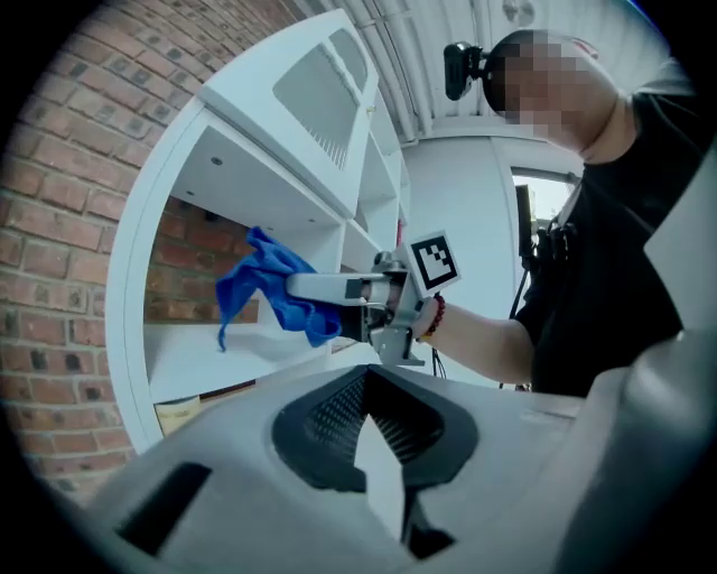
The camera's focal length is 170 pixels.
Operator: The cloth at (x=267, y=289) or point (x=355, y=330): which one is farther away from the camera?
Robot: Of the two, the cloth at (x=267, y=289) and point (x=355, y=330), the farther is point (x=355, y=330).
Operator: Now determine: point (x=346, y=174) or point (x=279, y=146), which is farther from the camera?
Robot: Out of point (x=346, y=174) and point (x=279, y=146), the one further from the camera is point (x=346, y=174).
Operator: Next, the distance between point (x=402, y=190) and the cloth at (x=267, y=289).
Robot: distance from point (x=402, y=190) to the cloth at (x=267, y=289) is roughly 114.0 centimetres
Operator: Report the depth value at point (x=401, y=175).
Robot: Along the camera's viewing axis, point (x=401, y=175) is 94.5 centimetres out.
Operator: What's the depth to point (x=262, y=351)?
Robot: Relative to the camera, point (x=262, y=351) sits at a depth of 22.3 centimetres.
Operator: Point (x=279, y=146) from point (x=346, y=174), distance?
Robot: The distance of point (x=279, y=146) from point (x=346, y=174) is about 15.6 centimetres.
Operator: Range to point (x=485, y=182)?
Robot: Point (x=485, y=182) has a depth from the camera of 110.5 centimetres.
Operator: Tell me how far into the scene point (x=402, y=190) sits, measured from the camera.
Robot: From the viewpoint of this photo, point (x=402, y=190) is 103.0 centimetres away.
